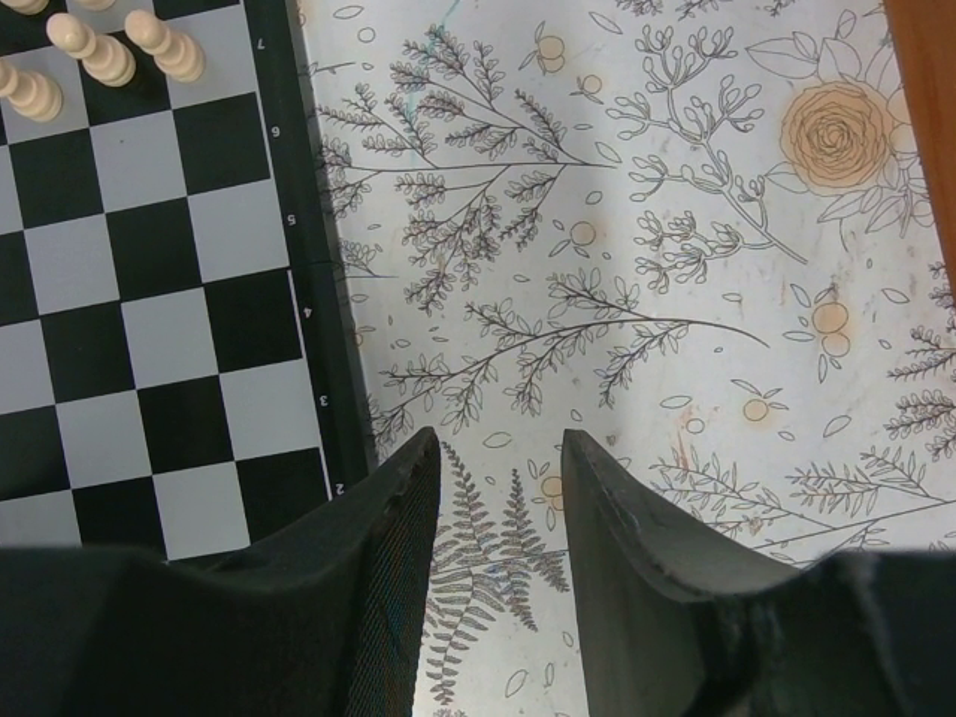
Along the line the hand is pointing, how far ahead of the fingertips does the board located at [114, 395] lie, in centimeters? About 5.9 centimeters.
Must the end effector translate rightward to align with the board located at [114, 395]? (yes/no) No.
